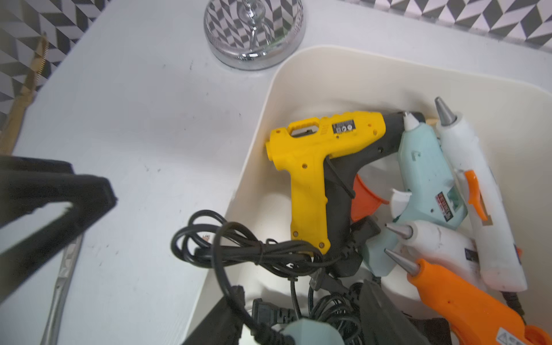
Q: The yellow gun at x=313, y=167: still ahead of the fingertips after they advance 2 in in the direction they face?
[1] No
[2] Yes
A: 2
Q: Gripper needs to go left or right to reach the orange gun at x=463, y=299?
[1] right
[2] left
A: 1
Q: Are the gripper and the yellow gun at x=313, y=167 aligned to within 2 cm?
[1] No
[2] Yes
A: 1
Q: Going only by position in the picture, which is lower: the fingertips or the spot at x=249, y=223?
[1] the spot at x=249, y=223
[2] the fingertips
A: 2
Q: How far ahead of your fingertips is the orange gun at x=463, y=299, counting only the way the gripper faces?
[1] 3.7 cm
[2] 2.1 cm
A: 2
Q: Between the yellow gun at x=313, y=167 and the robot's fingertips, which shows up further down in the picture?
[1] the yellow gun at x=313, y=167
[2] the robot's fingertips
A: 2
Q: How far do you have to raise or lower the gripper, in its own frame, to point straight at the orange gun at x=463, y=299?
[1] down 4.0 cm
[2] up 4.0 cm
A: 1
